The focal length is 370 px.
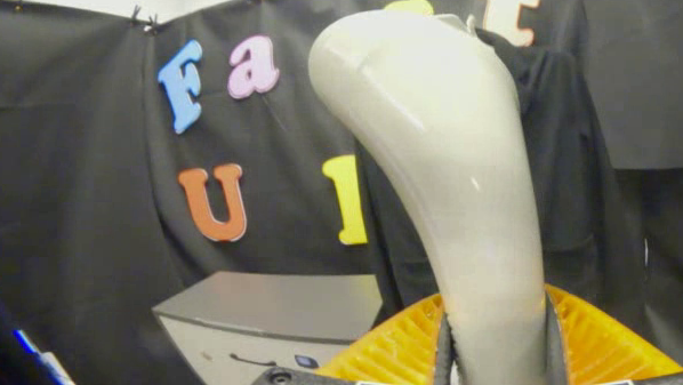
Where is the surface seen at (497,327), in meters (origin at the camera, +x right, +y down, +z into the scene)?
(0.041, 0.047, 0.096)

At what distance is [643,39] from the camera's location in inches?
16.05

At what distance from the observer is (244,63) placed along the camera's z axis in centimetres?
80.0

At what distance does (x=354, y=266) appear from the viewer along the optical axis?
2.623 feet

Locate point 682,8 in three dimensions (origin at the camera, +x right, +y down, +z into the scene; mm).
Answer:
(470, -315, 295)

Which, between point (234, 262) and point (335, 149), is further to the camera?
point (234, 262)

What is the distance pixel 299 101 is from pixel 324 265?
404mm

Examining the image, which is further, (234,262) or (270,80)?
(234,262)

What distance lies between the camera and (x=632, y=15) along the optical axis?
1.334 feet

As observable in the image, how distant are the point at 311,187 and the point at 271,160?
11.9 centimetres

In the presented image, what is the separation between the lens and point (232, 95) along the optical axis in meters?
0.821

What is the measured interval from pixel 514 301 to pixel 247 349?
1.412ft

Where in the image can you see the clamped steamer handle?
(450,184)

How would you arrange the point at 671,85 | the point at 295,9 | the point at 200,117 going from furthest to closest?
the point at 200,117 > the point at 295,9 > the point at 671,85

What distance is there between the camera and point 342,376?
8.7 centimetres

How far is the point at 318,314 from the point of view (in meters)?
0.556

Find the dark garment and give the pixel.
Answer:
(565, 160)

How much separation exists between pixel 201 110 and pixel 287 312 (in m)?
0.577

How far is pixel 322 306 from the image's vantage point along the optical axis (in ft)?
1.941
